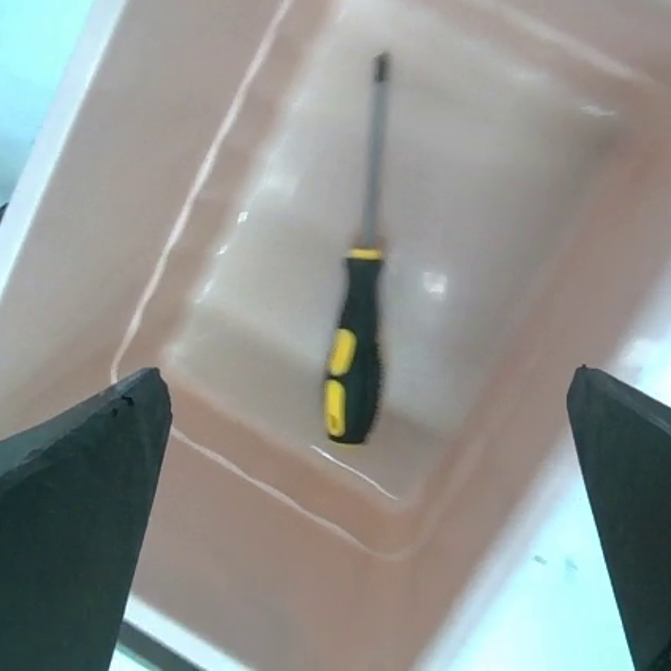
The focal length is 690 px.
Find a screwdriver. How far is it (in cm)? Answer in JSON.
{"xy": [355, 353], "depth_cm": 36.0}
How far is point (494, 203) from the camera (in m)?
0.355
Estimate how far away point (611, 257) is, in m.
0.343
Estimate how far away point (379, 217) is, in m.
0.365
